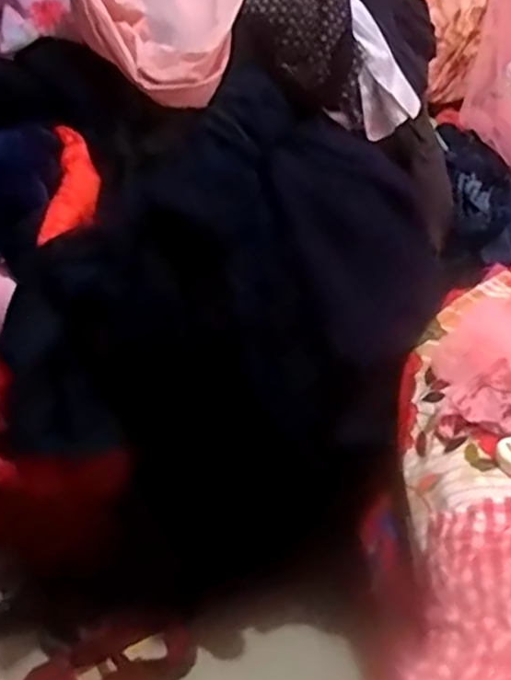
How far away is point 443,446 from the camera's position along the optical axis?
747mm

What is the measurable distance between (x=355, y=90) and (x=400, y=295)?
0.263 meters

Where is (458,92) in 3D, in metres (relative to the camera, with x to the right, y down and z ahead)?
(0.425, -0.519, 1.435)

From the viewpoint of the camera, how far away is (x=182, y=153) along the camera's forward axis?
788 mm

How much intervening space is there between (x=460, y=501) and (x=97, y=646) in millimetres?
617

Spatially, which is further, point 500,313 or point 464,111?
point 464,111

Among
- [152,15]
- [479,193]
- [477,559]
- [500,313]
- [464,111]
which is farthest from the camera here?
[464,111]

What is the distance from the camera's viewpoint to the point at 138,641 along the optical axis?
1063mm

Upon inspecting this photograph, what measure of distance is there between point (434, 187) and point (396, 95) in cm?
15.9

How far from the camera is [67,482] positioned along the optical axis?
97.4cm

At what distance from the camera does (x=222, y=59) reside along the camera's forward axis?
0.755 meters

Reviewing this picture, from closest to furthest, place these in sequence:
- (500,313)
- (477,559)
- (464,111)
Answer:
(477,559)
(500,313)
(464,111)

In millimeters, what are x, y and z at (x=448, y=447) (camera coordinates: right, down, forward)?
(203, 111, 744)

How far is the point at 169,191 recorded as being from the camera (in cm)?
77.9

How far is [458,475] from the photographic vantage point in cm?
70.7

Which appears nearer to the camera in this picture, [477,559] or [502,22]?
[477,559]

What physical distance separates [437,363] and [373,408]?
14.0 cm

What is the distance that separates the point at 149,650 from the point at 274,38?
33.23 inches

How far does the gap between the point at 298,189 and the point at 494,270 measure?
309 mm

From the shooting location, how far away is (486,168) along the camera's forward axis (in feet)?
3.524

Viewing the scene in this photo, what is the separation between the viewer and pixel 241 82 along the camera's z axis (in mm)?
781

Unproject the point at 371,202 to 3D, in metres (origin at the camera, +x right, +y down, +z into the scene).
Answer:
(0.143, -0.169, 0.858)

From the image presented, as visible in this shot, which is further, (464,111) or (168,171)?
(464,111)
